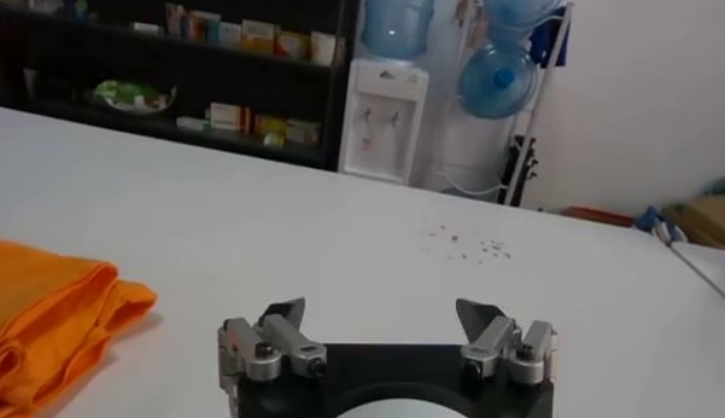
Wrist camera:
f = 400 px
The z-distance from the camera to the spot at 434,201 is 2.1 feet.
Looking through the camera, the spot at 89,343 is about 0.9 feet away.
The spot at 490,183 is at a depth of 6.5 feet.
